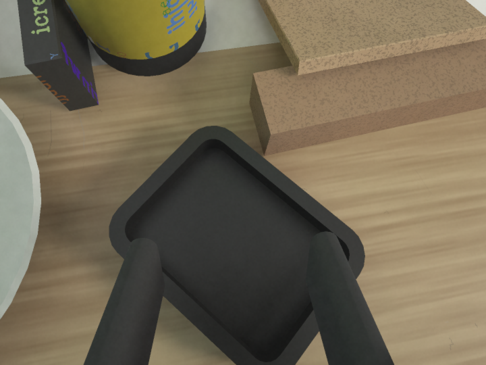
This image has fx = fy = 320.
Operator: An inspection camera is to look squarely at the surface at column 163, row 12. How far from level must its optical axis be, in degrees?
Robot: 0
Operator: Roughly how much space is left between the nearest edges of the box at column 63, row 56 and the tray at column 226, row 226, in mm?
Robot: 55
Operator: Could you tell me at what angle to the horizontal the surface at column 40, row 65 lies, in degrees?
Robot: 88
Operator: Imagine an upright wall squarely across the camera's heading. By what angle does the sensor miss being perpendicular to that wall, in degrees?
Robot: 16
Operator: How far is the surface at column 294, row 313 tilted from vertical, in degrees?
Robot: 90
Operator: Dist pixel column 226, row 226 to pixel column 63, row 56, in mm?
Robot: 102
